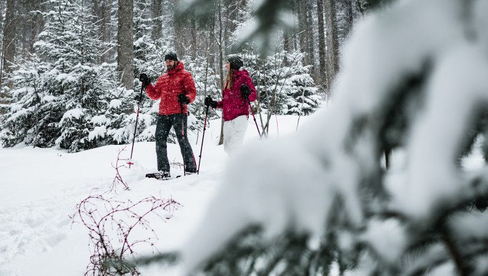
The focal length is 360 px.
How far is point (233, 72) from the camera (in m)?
4.989
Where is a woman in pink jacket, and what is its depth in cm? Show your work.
Location: (235, 102)
Edge pixels: (231, 151), (238, 56)
Size in the image = sqrt((238 - 231)^2 + (151 - 56)^2) = 95 px
Physical size: about 133.2 cm
Distance from the camera = focal length * physical size / size in the image = 360 * 133.2 / 95 = 504.8 cm
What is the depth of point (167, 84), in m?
5.290
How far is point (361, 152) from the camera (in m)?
1.412
